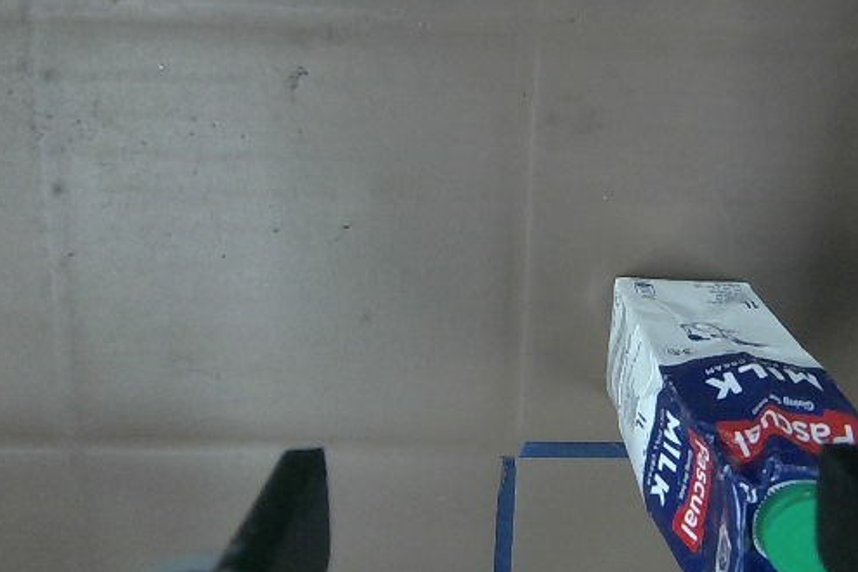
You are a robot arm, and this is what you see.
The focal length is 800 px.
Quick sanity check: is the milk at pixel 730,437 closer than 23 centimeters to the end effector tips? Reply YES or NO.
YES.
